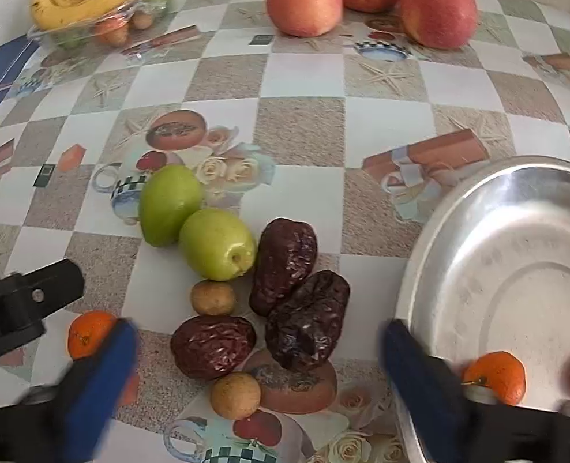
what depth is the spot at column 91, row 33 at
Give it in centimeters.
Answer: Depth: 31.3 centimeters.
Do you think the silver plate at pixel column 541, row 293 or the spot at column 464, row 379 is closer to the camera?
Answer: The spot at column 464, row 379 is closer to the camera.
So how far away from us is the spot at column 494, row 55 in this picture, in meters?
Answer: Somewhere near 0.275 meters.
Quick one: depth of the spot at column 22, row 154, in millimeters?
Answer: Around 285 millimeters.
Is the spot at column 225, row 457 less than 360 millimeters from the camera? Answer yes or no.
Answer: yes
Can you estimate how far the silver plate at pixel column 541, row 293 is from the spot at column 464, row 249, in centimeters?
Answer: ~6.5 centimeters
